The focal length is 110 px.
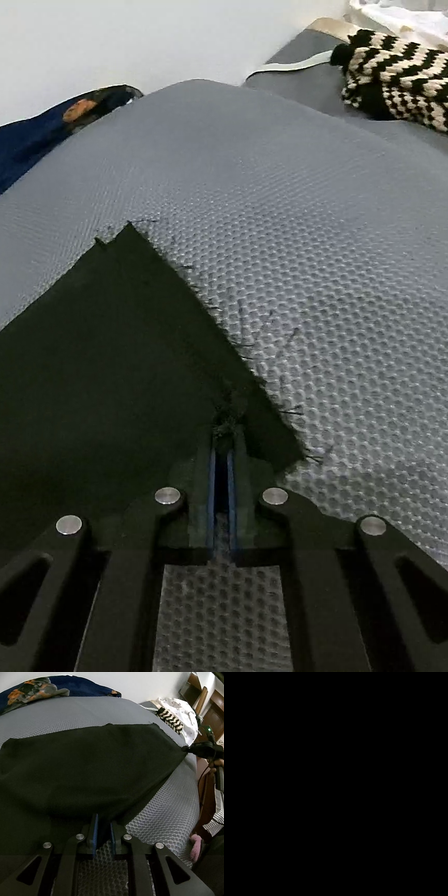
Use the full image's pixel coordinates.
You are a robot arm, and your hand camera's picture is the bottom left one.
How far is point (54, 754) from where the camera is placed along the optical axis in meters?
0.146

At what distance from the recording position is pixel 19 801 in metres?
0.091

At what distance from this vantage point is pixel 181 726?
2.284ft

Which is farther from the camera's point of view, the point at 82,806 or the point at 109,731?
the point at 109,731

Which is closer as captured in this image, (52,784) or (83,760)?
(52,784)

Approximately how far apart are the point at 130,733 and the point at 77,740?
0.140m

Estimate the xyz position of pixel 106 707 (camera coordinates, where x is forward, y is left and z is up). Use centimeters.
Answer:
(35.6, 1.4, 31.8)

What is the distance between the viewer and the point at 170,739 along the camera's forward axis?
1.200 ft

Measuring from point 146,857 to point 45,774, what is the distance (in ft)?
0.492

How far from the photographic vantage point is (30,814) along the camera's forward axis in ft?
0.301

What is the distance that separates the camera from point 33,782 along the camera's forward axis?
4.38 inches

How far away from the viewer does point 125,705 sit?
45.1 centimetres

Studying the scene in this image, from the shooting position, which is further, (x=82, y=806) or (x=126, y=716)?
(x=126, y=716)

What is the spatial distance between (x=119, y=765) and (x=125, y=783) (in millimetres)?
37

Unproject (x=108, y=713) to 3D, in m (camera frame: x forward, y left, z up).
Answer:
(0.321, 0.008, 0.253)

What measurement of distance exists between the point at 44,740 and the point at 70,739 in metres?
0.051

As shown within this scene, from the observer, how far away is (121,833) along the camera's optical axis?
80 mm
